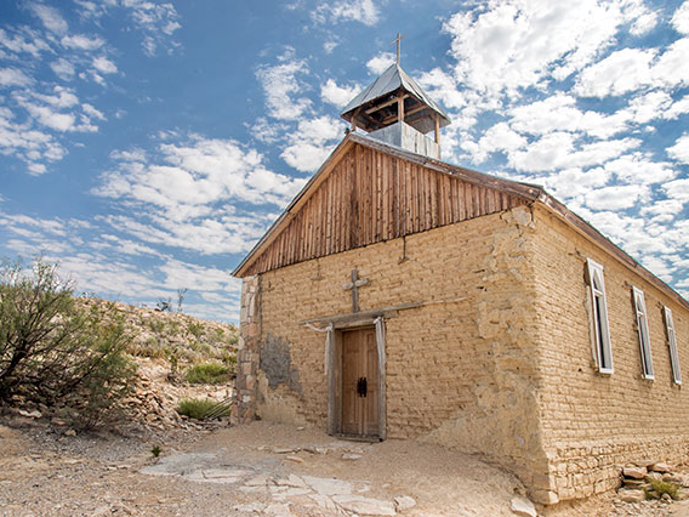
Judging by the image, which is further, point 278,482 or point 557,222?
point 557,222

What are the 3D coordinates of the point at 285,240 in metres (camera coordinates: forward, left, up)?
(11.46, 1.35, 0.41)

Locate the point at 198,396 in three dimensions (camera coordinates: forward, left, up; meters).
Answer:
(14.25, 4.18, -3.94)

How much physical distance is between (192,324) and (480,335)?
18280 millimetres

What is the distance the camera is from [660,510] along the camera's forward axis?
7233mm

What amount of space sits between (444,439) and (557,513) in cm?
177

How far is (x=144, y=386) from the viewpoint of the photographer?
39.9 ft

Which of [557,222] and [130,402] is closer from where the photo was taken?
[557,222]

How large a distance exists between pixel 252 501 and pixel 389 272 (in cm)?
471

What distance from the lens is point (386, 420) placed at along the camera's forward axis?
27.9 feet

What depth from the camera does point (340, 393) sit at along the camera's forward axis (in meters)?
9.60

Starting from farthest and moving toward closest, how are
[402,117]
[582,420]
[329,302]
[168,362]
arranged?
[168,362] → [402,117] → [329,302] → [582,420]

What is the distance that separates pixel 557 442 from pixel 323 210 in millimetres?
6353

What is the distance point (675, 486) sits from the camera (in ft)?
26.0

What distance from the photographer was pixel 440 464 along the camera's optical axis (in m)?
7.17

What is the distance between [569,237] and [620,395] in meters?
3.12

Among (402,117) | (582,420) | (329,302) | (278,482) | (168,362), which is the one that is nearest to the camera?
(278,482)

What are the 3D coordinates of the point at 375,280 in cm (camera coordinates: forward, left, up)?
(934, -59, -42)

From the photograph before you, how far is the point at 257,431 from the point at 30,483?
15.0ft

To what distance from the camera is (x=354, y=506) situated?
5671 millimetres

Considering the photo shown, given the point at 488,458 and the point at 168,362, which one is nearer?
the point at 488,458

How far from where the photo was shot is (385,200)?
379 inches

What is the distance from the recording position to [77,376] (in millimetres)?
9602
